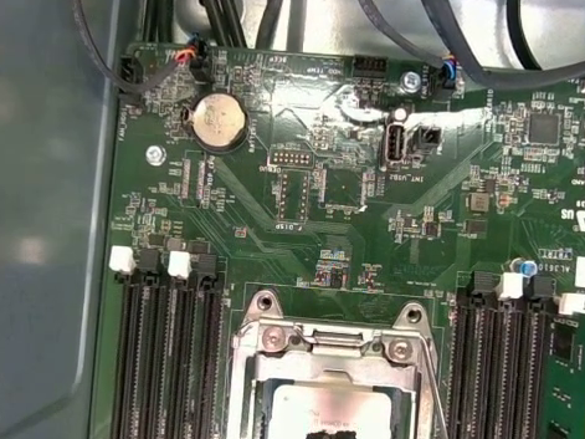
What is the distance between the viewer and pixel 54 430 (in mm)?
161

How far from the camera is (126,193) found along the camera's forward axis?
0.623 ft

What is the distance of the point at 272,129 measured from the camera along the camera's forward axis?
19.0 cm

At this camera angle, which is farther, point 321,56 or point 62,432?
point 321,56

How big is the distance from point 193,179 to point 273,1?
0.272 feet

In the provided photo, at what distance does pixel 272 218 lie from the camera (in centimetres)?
18.7

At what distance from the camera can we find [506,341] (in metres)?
0.177

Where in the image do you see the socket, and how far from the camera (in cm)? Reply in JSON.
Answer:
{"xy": [323, 340], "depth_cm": 17.7}

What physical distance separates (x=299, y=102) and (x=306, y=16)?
4.4 cm

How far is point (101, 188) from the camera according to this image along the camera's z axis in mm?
185

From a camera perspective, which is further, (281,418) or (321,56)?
(321,56)

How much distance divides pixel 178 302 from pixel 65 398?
0.050 metres

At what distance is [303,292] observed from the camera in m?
0.184

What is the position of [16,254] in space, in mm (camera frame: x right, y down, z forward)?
(-77, 10, 138)

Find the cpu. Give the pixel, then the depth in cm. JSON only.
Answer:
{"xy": [287, 418], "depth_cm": 17.2}

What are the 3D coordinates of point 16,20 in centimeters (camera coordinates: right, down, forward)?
(-7.2, -5.2, 13.3)

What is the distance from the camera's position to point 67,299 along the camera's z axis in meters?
0.168

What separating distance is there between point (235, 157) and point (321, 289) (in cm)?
5.9
